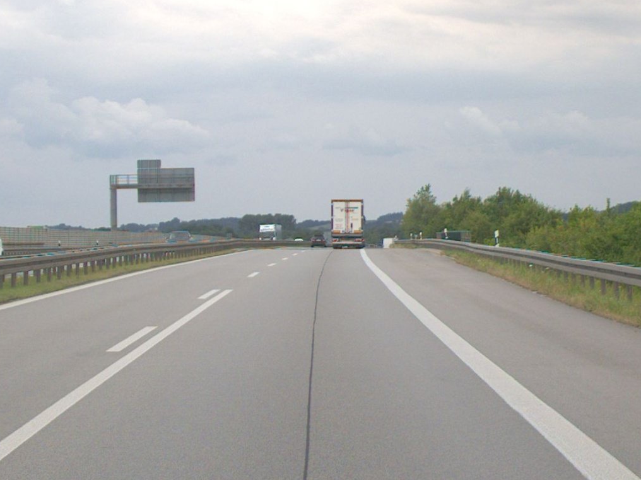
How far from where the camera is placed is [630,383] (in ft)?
66.5

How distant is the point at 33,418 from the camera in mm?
16288

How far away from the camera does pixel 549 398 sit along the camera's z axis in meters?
18.6

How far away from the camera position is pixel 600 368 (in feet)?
73.7

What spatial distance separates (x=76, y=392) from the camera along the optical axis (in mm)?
18583

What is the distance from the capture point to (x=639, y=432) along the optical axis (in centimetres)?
1568

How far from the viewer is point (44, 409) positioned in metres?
16.9

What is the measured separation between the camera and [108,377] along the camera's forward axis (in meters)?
20.5

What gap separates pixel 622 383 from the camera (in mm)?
20130
